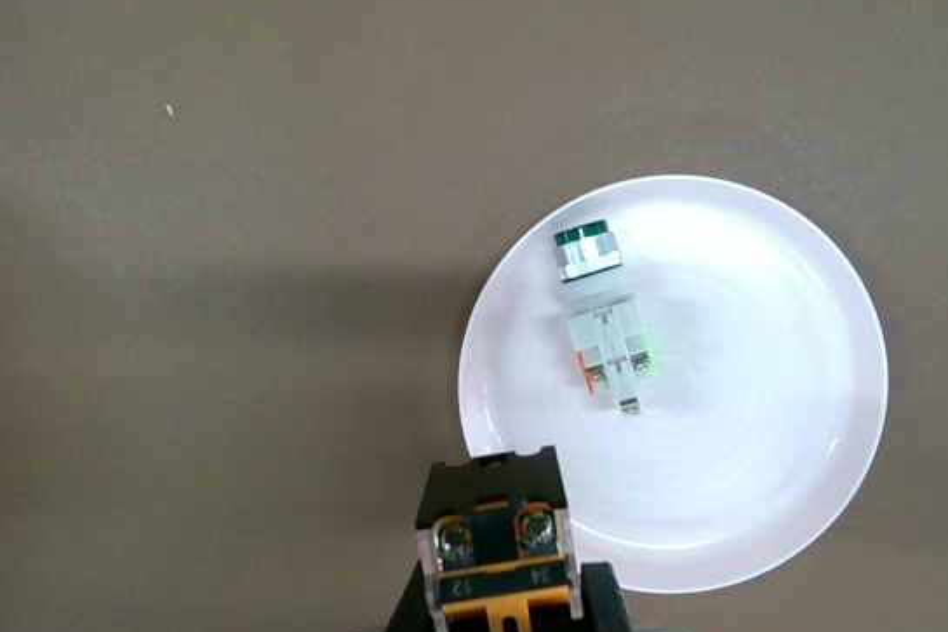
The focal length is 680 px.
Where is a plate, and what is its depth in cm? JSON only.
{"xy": [698, 491], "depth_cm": 31.3}
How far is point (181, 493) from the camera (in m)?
0.328
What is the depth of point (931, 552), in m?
0.314
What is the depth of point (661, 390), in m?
0.307
